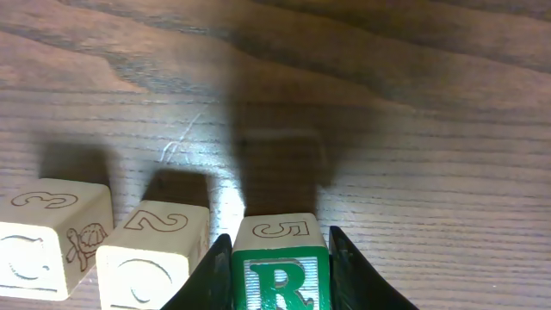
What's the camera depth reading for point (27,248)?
8.7cm
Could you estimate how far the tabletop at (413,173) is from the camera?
11.0cm
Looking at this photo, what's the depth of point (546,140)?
10.4cm
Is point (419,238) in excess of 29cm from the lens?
no
